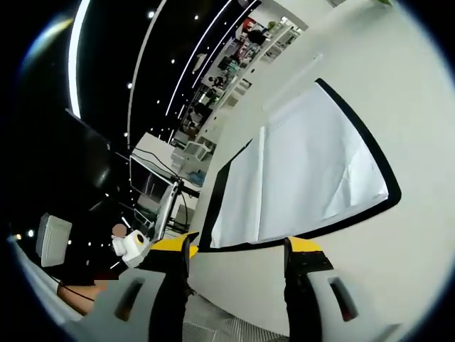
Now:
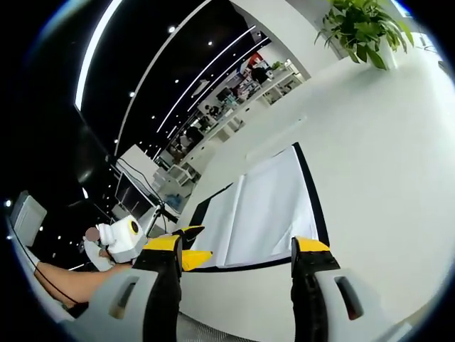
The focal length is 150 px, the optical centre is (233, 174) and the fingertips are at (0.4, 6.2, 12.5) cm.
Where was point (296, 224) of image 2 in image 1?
[352, 166]
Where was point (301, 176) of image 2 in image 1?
[337, 109]
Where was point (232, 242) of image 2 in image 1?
[265, 210]
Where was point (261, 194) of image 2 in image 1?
[291, 140]
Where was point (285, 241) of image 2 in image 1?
[342, 195]
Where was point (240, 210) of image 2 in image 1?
[268, 166]
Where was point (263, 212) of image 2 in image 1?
[299, 161]
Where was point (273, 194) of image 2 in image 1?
[308, 137]
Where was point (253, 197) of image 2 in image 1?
[281, 145]
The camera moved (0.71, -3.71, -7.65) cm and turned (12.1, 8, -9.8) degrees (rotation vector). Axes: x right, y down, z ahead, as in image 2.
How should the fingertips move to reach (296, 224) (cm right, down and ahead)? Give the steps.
Match in image 1: (352, 166)
Lens distortion: too large to triangulate
Estimated depth ≈ 21.2 cm
Right of the camera ≈ 9.8 cm
Down from the camera ≈ 7.8 cm
From the fingertips = (right, down, depth) - fingertips = (9.8, 7.8, 21.2) - (0.4, 6.2, 12.5) = (9.4, 1.6, 8.7) cm
Between the fingers? no
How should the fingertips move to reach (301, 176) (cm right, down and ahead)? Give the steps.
Match in image 1: (337, 109)
Lens distortion: too large to triangulate
Estimated depth ≈ 28.7 cm
Right of the camera ≈ 13.8 cm
Down from the camera ≈ 0.4 cm
From the fingertips = (right, down, depth) - fingertips = (13.8, 0.4, 28.7) - (0.4, 6.2, 12.5) = (13.4, -5.8, 16.2) cm
Between the fingers? no
